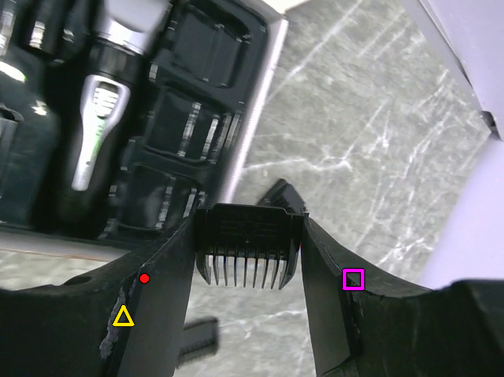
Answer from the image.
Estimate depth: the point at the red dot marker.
3.3 in
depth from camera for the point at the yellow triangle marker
2.8 in
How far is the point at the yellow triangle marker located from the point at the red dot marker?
0.5 in
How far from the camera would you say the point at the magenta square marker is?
3.0 in
